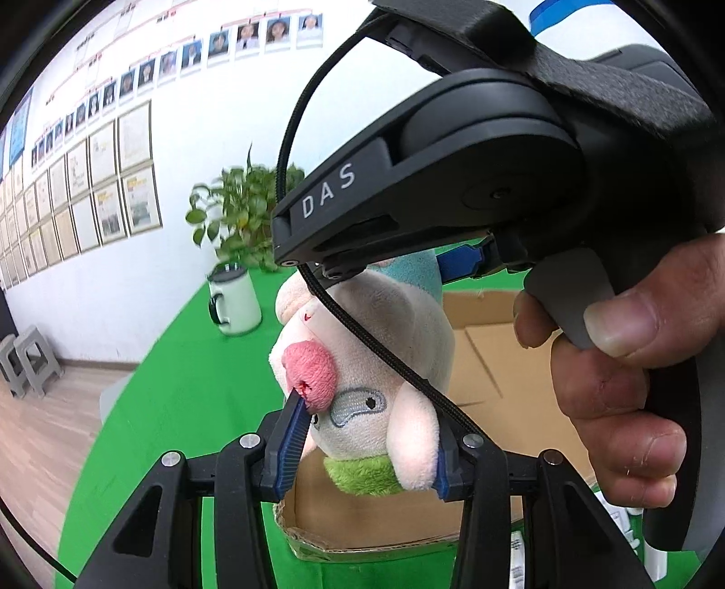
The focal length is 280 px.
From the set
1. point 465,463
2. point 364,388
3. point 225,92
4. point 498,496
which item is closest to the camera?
point 498,496

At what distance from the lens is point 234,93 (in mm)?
874

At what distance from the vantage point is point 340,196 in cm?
6.2

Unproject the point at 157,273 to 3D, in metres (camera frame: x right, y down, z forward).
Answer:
(-1.158, -0.220, 1.251)

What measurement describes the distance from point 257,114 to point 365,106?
48.5 cm

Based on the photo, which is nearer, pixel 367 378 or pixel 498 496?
pixel 498 496

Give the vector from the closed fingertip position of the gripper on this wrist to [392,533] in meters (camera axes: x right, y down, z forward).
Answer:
(0.028, 0.176, 0.076)

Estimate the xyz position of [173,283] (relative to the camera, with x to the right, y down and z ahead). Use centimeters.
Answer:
(-105.7, -16.5, 129.5)

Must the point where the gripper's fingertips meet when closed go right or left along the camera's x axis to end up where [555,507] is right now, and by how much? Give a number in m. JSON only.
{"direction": "right", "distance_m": 0.053}

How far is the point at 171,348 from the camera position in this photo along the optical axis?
496 mm

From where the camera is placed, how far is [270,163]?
1084 millimetres

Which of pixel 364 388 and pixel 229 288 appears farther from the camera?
pixel 229 288

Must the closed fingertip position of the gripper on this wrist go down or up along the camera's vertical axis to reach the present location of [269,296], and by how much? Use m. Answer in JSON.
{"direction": "up", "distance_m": 0.075}

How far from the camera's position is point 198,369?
1.459ft

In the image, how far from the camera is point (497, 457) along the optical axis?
7.5 cm

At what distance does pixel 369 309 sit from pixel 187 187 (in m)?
1.419

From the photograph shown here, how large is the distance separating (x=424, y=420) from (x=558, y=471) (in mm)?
55

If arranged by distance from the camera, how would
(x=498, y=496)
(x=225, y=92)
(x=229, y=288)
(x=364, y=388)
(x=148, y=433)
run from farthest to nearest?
(x=225, y=92) → (x=229, y=288) → (x=148, y=433) → (x=364, y=388) → (x=498, y=496)

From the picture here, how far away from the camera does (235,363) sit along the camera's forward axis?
1.526 ft

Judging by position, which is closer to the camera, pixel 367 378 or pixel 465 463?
pixel 465 463

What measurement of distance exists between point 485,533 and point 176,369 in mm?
555

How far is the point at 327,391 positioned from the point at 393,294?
0.054m

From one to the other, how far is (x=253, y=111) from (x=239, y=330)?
1.051 m

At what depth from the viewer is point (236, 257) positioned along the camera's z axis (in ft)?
3.041

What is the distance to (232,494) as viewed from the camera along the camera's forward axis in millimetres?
60

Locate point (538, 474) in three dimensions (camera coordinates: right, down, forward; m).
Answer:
(0.057, 0.052, 0.066)

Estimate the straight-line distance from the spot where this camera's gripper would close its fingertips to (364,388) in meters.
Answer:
0.011
